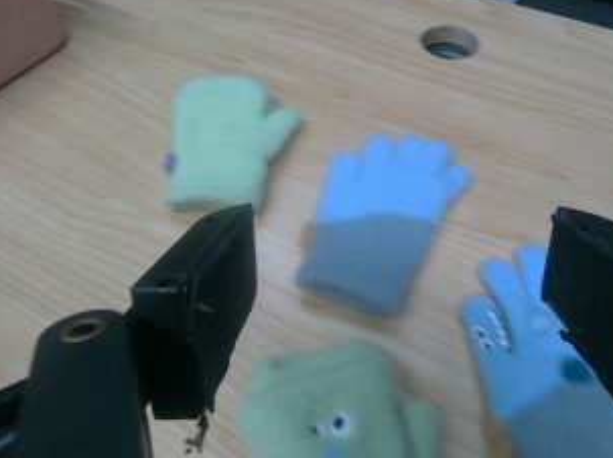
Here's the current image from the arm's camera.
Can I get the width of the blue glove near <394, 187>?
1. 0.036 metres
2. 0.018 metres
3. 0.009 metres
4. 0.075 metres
4
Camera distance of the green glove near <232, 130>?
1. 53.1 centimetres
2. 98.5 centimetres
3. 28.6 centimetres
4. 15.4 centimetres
3
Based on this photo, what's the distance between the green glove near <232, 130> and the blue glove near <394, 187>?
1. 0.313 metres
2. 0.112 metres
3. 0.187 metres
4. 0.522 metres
2
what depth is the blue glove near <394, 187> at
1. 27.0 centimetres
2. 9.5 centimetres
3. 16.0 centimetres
1
